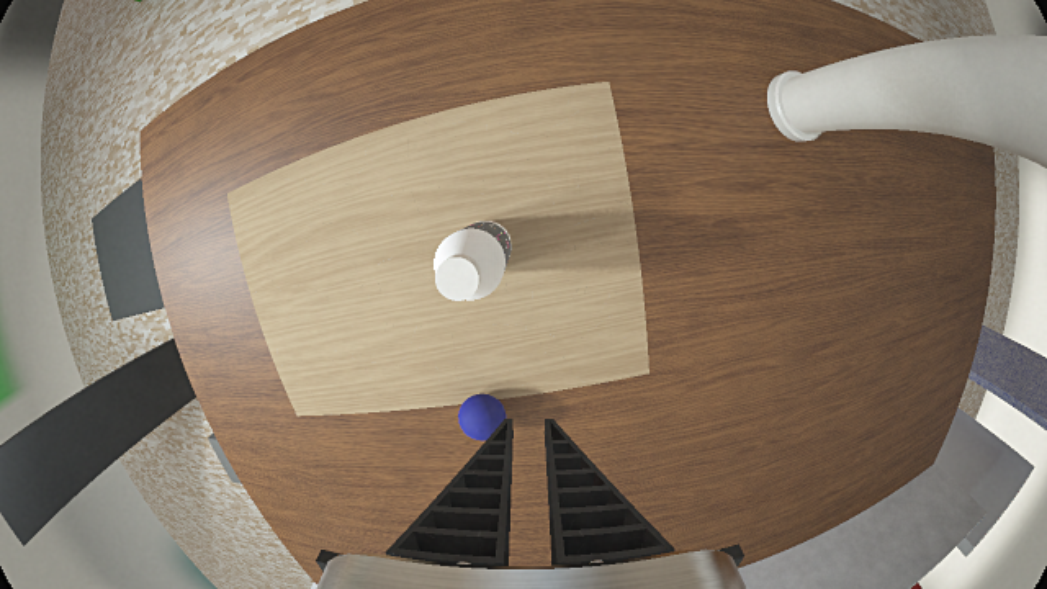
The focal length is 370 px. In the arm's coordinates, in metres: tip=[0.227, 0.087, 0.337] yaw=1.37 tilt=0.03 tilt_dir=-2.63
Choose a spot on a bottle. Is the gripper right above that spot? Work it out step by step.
Bottle: pixel (465, 270)
Where the gripper would land: (531, 290)
Error right in the picture ≈ -0.042 m
Error up in the picture ≈ 0.056 m
Picture right, in the arm's axes = (cos(yaw), sin(yaw)) = (cos(1.37), sin(1.37)) = (0.199, 0.980)
Picture up, in the arm's axes = (-sin(yaw), cos(yaw)) = (-0.980, 0.199)
Move = error right × picture right + error up × picture up = -0.042 × (0.199, 0.980) + 0.056 × (-0.980, 0.199) = (-0.063, -0.030) m
New position = tip + move = (0.227, 0.087) + (-0.063, -0.030) = (0.164, 0.057) m
Distance to move = √((-0.063)² + (-0.030)²) = 0.070 m
Lined up (within 0.02 m)? 0.070 ≥ 0.02, so no
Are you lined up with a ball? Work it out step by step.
Ball: pixel (481, 416)
Where the gripper would land: (531, 290)
Error right in the picture ≈ -0.056 m
Error up in the picture ≈ -0.130 m
Picture right, in the arm's axes = (cos(yaw), sin(yaw)) = (cos(1.37), sin(1.37)) = (0.199, 0.980)
Picture up, in the arm's axes = (-sin(yaw), cos(yaw)) = (-0.980, 0.199)
Move = error right × picture right + error up × picture up = -0.056 × (0.199, 0.980) + (-0.130) × (-0.980, 0.199) = (0.116, -0.081) m
New position = tip + move = (0.227, 0.087) + (0.116, -0.081) = (0.343, 0.006) m
Distance to move = √(0.116² + (-0.081)²) = 0.141 m
Lined up (within 0.02 m)? 0.141 ≥ 0.02, so no
